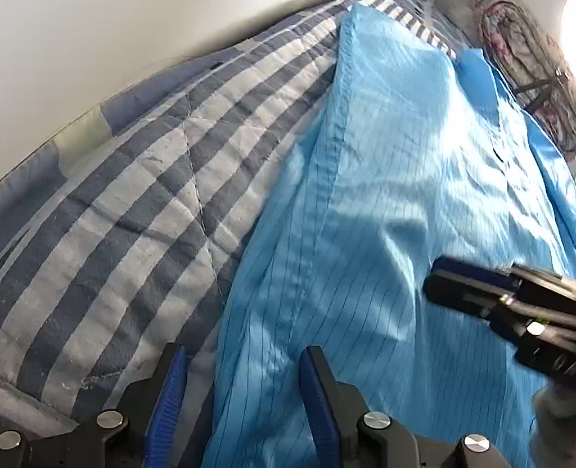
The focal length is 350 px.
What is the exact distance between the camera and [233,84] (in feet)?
0.583

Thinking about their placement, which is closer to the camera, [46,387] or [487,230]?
[46,387]

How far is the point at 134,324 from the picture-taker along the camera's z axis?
107 millimetres

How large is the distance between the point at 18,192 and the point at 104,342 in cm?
7.3

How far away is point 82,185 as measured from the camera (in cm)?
11.4

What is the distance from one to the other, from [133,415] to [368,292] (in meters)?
0.118

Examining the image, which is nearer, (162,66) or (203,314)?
(203,314)

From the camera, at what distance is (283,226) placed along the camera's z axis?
0.513 ft

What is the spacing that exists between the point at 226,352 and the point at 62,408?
0.062 meters

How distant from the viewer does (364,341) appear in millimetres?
148

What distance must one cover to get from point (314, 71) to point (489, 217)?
0.190 meters

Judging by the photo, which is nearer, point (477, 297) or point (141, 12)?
point (141, 12)

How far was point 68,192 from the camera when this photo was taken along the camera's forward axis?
0.110 metres

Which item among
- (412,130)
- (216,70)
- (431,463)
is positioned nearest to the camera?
(431,463)

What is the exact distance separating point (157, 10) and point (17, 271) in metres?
0.129

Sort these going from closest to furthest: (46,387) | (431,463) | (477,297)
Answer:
(431,463), (46,387), (477,297)

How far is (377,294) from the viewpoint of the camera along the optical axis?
0.536 feet

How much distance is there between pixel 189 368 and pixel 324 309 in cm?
6.1

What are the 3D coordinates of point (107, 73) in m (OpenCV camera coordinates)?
(-0.079, -0.077, 0.132)

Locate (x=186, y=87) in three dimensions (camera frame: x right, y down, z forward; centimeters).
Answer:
(-5.0, -7.7, 16.3)

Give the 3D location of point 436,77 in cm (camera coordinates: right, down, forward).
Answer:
(18.0, -18.7, 35.7)

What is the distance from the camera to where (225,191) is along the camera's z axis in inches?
5.83

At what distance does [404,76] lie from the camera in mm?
307
